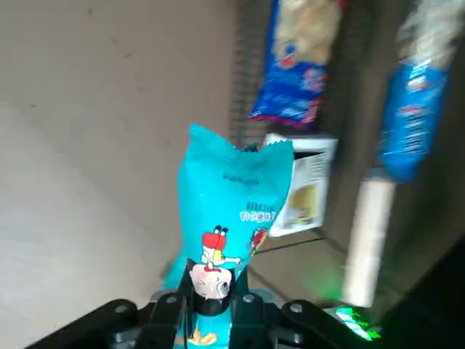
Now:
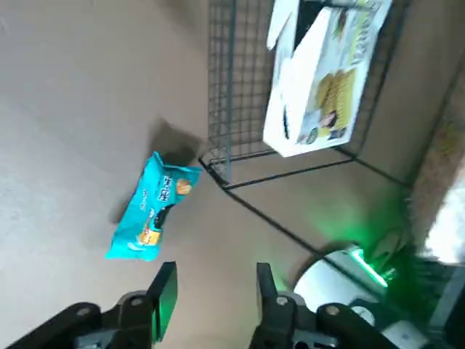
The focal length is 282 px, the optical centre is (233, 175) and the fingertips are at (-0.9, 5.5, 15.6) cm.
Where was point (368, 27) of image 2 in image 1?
[321, 161]
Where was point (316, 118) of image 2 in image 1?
[293, 213]
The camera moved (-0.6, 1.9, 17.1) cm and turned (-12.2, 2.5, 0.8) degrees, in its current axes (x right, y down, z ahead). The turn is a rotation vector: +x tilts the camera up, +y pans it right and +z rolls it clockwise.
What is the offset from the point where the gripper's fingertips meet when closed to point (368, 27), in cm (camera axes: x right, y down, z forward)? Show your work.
Same point in image 1: (321, 161)
Lens distortion: small
Without the rotation = (321, 161) rotated by (12.2, -2.5, -0.8) degrees = (310, 99)
Disparity in y = 99 - 27 = 72 px
Pixels from centre = 99 - 175 = -76 px
Depth = (focal length · move down - pixels from centre · move ahead) / disparity = (282 · 1.9 - (-76) · 17.1) / 72 = (535.8 - (-1299.6)) / 72 = 1835.4 / 72 = 25.5 cm
Right of the camera ≈ 12.3 cm
Down from the camera ≈ -13.5 cm
From the fingertips = (right, down, depth) - fingertips = (12.3, -13.5, 25.5) - (-0.9, 5.5, 15.6) = (13.2, -19.0, 9.9) cm
Is that point where the fingertips would close? no
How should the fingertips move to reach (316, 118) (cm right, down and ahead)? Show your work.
Same point in image 1: (293, 213)
Lens distortion: small
Without the rotation = (293, 213) rotated by (12.2, -2.5, -0.8) degrees = (280, 152)
Disparity in x = 280 - 316 = -36 px
Pixels from centre = 280 - 233 = 47 px
Depth = (focal length · move right - pixels from centre · move ahead) / disparity = (282 · (-0.6) - 47 · 17.1) / (-36) = (-169.2 - 803.7) / (-36) = -972.9 / (-36) = 27.0 cm
Right of the camera = (x - centre x) · depth / focal length = (316 - 233) · 27.0 / 282 = 7.9 cm
Down from the camera = (y - centre y) · depth / focal length = (118 - 175) · 27.0 / 282 = -5.5 cm
From the fingertips = (right, down, depth) - fingertips = (7.9, -5.5, 27.0) - (-0.9, 5.5, 15.6) = (8.8, -11.0, 11.4) cm
Is that point where the fingertips would close? no
